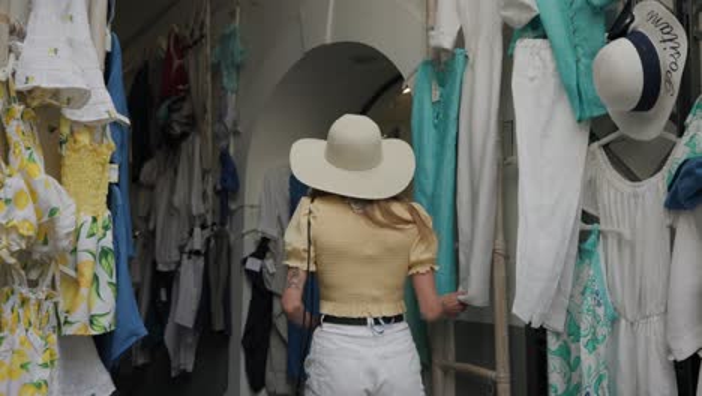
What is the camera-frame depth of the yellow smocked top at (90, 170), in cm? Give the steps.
Edge pixels: (90, 125), (80, 214)
Actual size across the line of sight ≈ 25.5 cm
Apparent size = sqrt((90 - 80)^2 + (214 - 125)^2) = 90 px
Focal length ≈ 720 px
Distance from the camera = focal length * actual size / apparent size = 720 * 25.5 / 90 = 204.0 cm
